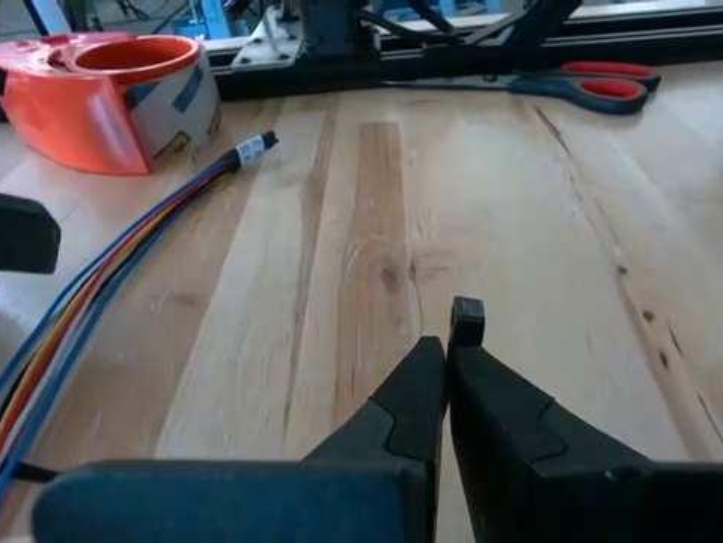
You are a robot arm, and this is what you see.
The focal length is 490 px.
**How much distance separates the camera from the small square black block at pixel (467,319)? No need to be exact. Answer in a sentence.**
Relative to the camera, the small square black block at pixel (467,319) sits at a depth of 10 centimeters.

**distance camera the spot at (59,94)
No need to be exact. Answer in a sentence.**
Looking through the camera, the spot at (59,94) is about 30 centimeters away.

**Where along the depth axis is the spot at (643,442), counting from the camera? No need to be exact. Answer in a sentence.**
The distance from the camera to the spot at (643,442) is 14 centimeters.

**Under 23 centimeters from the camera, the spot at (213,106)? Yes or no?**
No.

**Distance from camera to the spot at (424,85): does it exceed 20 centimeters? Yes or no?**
Yes.

